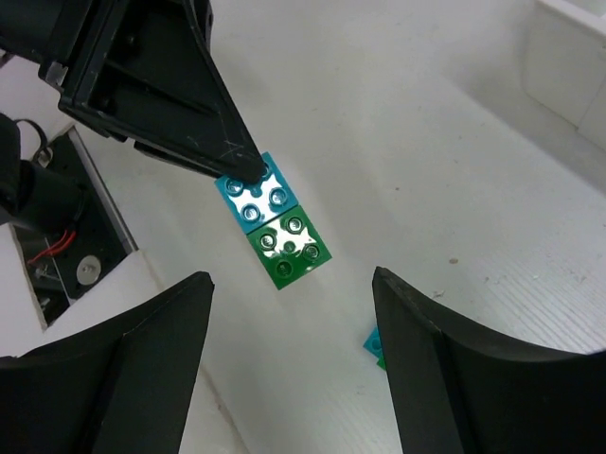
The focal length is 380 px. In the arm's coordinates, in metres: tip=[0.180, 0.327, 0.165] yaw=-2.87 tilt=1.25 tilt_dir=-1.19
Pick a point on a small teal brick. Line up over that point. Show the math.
Small teal brick: at (256, 203)
Spot straight below the gripper: (358, 320)
Error right in the image ≈ -0.024 m
Error up in the image ≈ 0.042 m
Image right, in the arm's axes = (cos(yaw), sin(yaw)) = (cos(-2.87), sin(-2.87)) = (-0.963, -0.268)
Image up, in the arm's axes = (-sin(yaw), cos(yaw)) = (0.268, -0.963)
Move = error right × image right + error up × image up = -0.024 × (-0.963, -0.268) + 0.042 × (0.268, -0.963) = (0.034, -0.034) m
Goal = tip + move = (0.180, 0.327) + (0.034, -0.034) = (0.214, 0.293) m
Length of the move = √(0.034² + (-0.034)²) = 0.048 m
Lined up to begin with (within 0.02 m)? 0.048 ≥ 0.02, so no
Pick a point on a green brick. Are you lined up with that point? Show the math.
Green brick: at (289, 246)
Spot straight below the gripper: (358, 320)
Error right in the image ≈ -0.009 m
Error up in the image ≈ 0.022 m
Image right, in the arm's axes = (cos(yaw), sin(yaw)) = (cos(-2.87), sin(-2.87)) = (-0.963, -0.268)
Image up, in the arm's axes = (-sin(yaw), cos(yaw)) = (0.268, -0.963)
Move = error right × image right + error up × image up = -0.009 × (-0.963, -0.268) + 0.022 × (0.268, -0.963) = (0.015, -0.019) m
Goal = tip + move = (0.180, 0.327) + (0.015, -0.019) = (0.195, 0.308) m
Length of the move = √(0.015² + (-0.019)²) = 0.024 m
Lined up (within 0.02 m)? 0.024 ≥ 0.02, so no
